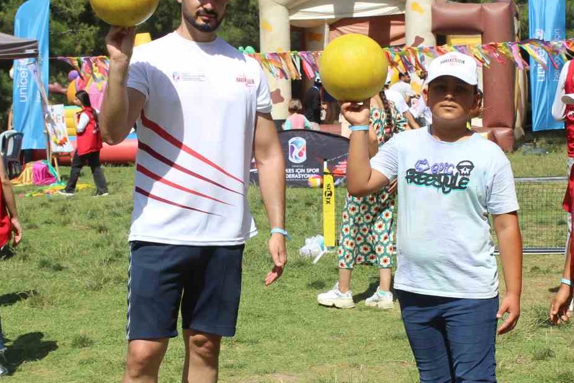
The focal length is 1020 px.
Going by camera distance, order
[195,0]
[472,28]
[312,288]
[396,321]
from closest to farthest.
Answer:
[195,0] → [396,321] → [312,288] → [472,28]

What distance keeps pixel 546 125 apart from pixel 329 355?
62.0ft

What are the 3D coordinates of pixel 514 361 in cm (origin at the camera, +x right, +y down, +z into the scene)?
(151, 113, 667)

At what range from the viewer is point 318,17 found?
27.2 meters

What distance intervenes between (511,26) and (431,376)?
21.8 meters

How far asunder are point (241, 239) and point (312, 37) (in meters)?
25.9

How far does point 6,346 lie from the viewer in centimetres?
784

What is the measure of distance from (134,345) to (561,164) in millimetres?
18248

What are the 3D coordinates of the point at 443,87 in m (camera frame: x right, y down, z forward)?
(0.65, -0.43, 4.24)

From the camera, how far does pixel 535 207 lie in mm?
12962

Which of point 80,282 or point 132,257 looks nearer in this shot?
point 132,257

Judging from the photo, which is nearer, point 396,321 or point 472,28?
point 396,321

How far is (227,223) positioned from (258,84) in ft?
2.13

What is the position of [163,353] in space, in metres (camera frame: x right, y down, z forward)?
(-0.54, 0.70, 4.46)

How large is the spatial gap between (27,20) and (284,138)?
8.20 metres

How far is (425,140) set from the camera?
4345mm

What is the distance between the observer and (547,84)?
24905mm

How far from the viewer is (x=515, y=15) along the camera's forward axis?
25.7 meters

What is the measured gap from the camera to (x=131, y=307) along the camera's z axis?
14.6ft

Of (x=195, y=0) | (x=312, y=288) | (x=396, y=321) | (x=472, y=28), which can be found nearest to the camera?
(x=195, y=0)

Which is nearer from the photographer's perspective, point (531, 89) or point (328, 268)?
point (328, 268)

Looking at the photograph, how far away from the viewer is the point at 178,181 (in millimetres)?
4422

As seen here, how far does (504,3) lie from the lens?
25012 mm
